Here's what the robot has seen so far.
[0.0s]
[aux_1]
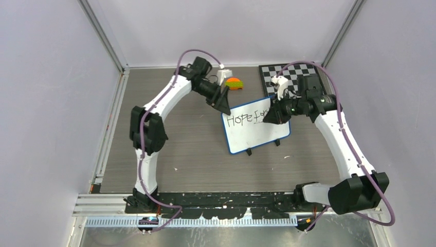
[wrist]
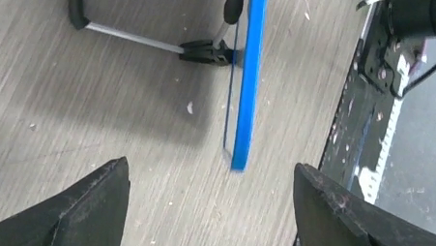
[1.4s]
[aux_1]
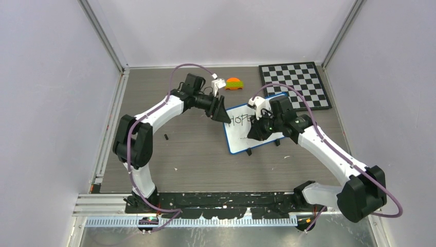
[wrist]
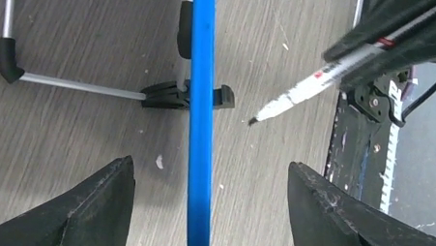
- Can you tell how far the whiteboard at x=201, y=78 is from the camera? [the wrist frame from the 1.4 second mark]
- Maybe 107 mm.
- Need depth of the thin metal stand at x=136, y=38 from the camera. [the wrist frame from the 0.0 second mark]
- Its depth is about 324 mm.
